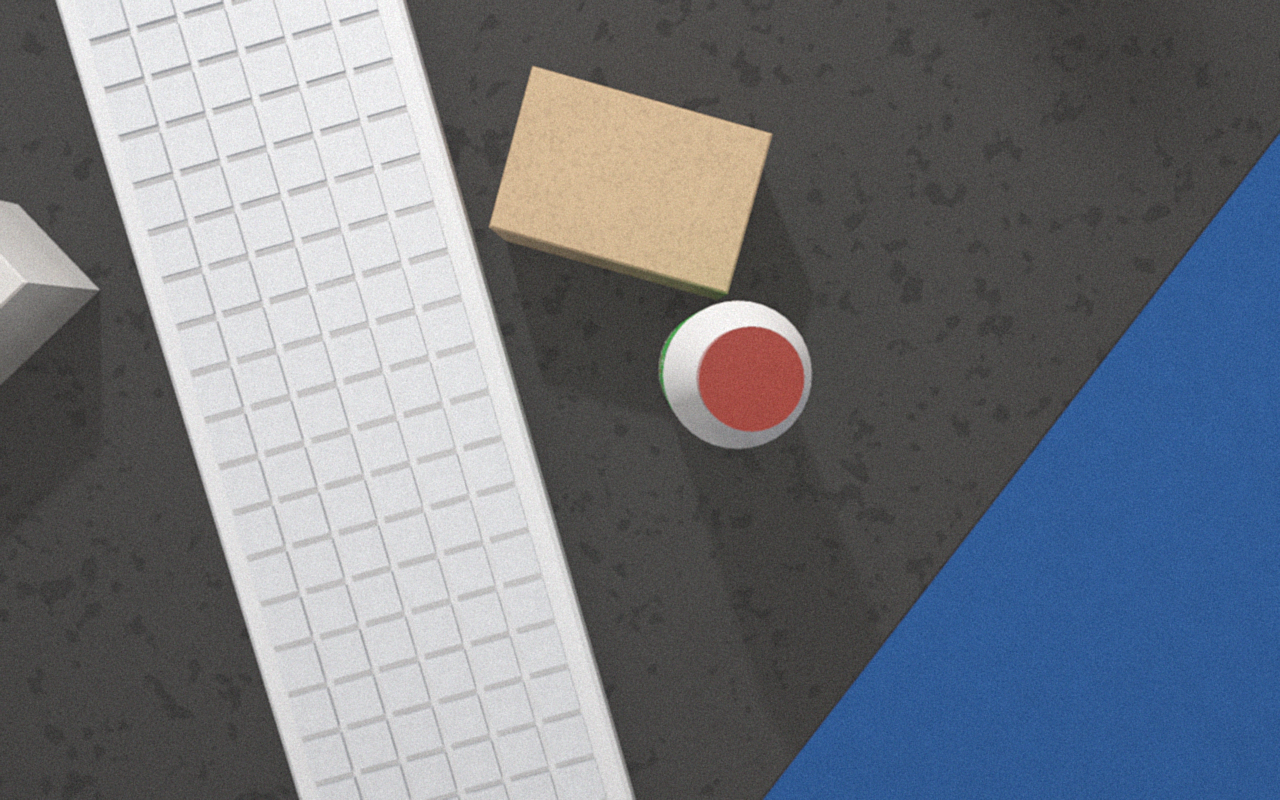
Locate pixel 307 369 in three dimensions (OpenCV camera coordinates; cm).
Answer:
(-13.0, -1.2, 40.4)

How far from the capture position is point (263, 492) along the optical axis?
16.02 inches

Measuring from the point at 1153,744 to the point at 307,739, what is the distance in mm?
1287

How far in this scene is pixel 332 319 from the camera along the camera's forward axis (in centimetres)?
40.3

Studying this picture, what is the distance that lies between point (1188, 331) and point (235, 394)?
1275 mm

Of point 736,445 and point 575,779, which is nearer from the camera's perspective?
point 736,445

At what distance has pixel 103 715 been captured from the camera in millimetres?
429

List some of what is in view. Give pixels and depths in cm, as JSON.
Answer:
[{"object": "bottle", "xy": [736, 374], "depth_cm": 29.2}, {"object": "keyboard", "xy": [348, 397], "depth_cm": 40.5}]

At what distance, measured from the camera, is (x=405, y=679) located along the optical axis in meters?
0.411

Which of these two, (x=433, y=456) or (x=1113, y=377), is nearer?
(x=433, y=456)

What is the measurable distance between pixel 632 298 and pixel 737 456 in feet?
0.255

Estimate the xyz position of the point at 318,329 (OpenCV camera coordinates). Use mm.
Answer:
(-126, -28, 404)

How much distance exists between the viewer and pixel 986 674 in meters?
1.356

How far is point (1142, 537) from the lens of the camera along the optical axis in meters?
1.347

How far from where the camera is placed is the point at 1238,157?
1.371 ft

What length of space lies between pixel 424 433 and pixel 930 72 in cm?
24.9

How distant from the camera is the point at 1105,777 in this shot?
1363 mm

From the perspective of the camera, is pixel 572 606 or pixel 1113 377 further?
pixel 1113 377
